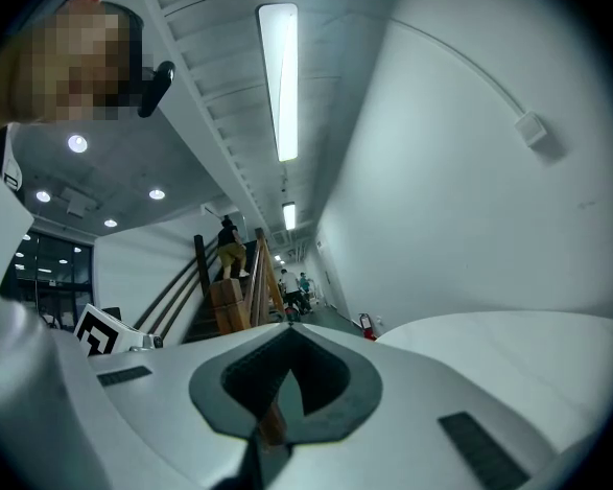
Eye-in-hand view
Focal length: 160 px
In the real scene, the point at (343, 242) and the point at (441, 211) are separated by 5 feet, point to point.
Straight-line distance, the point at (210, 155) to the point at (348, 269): 7 feet.
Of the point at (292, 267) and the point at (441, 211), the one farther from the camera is the point at (292, 267).
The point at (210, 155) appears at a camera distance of 4 feet.
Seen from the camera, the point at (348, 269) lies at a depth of 8 feet.
